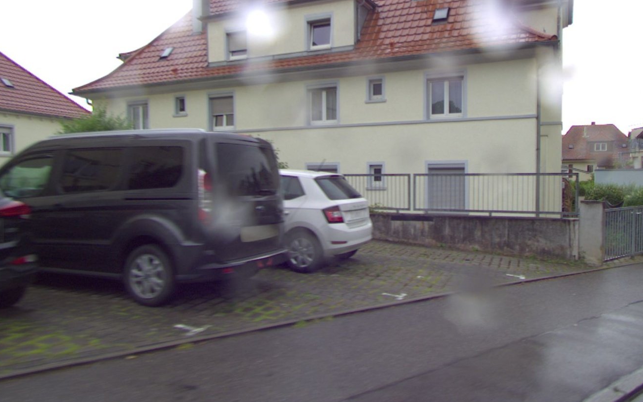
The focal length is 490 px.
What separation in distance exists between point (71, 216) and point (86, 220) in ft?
0.73

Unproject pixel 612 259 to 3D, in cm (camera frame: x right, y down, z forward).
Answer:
(602, 117, 971)

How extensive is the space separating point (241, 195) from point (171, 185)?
712 mm

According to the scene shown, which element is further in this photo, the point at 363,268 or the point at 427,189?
the point at 427,189

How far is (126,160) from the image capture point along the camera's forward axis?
5.38 metres

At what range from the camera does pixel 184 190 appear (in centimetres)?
502

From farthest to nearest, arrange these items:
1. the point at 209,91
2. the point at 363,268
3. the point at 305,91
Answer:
the point at 209,91, the point at 305,91, the point at 363,268

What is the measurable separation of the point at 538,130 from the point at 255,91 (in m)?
9.74

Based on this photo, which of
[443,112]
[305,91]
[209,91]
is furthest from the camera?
[209,91]

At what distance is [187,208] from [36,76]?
31.4m

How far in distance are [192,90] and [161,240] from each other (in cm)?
1501

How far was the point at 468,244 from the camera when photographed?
1014 cm

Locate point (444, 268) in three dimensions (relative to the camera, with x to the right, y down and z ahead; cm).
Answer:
(197, 104, 769)

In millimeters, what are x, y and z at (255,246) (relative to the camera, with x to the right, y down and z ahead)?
(-722, 484, 5520)

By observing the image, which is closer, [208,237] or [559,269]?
[208,237]

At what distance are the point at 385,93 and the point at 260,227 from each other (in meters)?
10.9

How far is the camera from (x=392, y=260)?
8.20m

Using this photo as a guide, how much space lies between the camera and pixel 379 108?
15.6 m

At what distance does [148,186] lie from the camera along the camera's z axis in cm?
529

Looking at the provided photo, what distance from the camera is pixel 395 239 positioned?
10.9m

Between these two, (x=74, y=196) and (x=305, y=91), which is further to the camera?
(x=305, y=91)

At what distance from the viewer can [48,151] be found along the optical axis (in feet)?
19.7

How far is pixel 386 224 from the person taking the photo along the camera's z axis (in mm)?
11028
